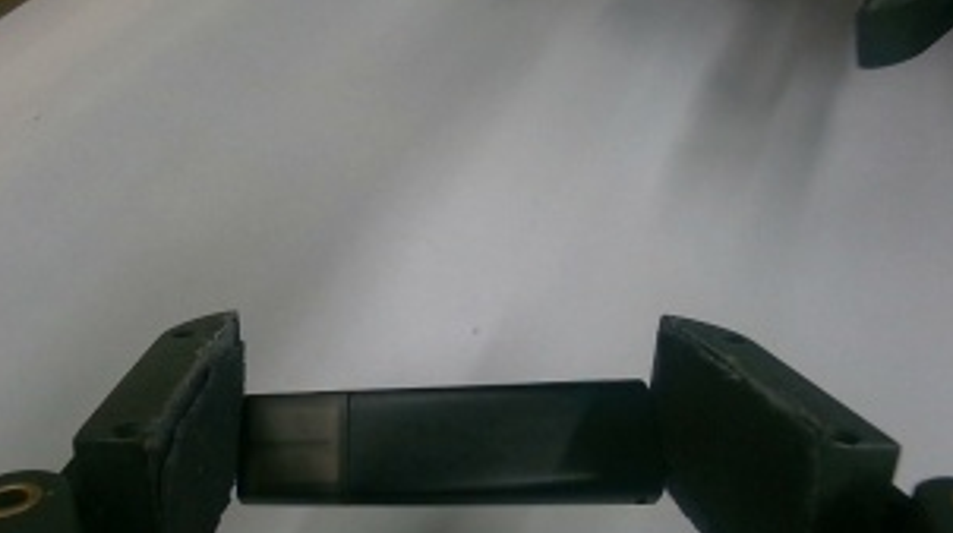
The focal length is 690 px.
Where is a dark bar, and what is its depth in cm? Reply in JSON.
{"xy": [446, 443], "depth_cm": 8.7}
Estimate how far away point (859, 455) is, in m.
0.06
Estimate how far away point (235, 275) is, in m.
0.16
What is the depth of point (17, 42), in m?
0.20
